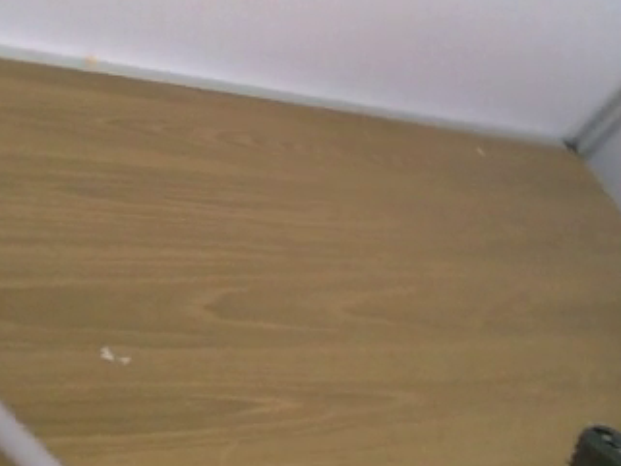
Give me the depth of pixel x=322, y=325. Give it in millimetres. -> roughly 532 millimetres
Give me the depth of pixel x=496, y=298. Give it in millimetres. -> roughly 659 millimetres
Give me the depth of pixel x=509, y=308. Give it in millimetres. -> roughly 658 millimetres
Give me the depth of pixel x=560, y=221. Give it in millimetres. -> roughly 802 millimetres
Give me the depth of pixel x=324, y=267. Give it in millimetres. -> roughly 572 millimetres
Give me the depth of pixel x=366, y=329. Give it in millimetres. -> roughly 552 millimetres
